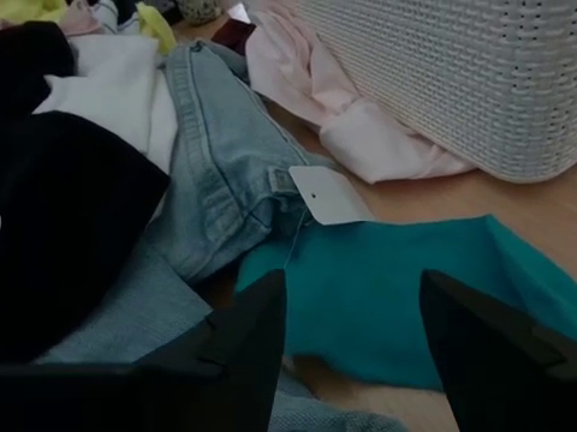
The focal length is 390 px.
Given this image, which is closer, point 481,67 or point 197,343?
point 197,343

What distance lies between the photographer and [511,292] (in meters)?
0.152

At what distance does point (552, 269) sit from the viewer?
0.148m

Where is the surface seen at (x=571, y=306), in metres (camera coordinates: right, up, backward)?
(0.105, -0.034, -0.136)

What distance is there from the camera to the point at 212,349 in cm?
6.3

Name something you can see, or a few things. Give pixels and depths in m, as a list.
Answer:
- teal garment (410, 299): 0.166 m
- pink garment (348, 114): 0.224 m

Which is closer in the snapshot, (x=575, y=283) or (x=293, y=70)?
(x=575, y=283)

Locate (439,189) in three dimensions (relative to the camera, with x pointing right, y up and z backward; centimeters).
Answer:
(8.2, 1.5, -20.6)

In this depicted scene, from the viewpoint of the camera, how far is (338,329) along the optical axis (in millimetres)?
163

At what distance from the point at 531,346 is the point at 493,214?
14.0cm

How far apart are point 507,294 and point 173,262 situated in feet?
0.480

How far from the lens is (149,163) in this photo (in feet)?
0.601

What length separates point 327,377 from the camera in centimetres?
16.1

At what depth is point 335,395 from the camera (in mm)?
155

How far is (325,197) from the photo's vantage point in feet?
0.618

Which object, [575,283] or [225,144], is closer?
[575,283]

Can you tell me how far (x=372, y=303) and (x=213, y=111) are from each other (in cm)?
13.1

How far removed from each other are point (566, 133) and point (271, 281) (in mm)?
140
